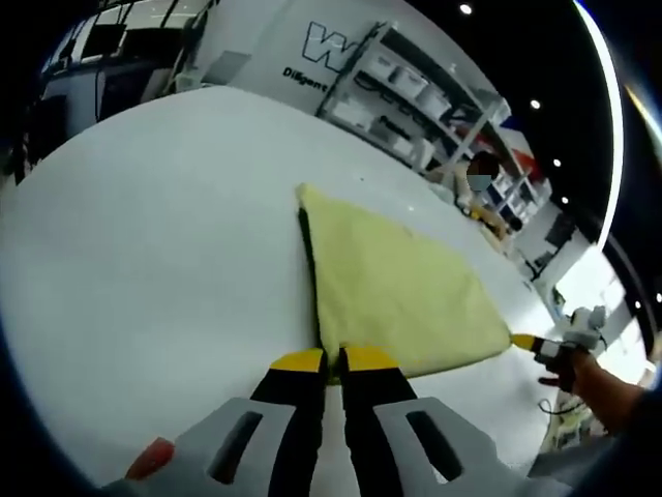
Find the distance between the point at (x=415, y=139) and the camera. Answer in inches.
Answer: The camera is 100.9 in from the point at (x=415, y=139).
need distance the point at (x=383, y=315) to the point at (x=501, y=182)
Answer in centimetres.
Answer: Estimated: 362.5 cm.
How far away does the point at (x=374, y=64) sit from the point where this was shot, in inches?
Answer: Around 56.6 in.
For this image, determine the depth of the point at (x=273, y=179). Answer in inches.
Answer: Approximately 9.8 in.
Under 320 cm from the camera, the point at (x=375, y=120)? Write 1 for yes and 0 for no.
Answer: 1
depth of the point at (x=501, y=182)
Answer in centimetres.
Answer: 256.7 cm, roughly.
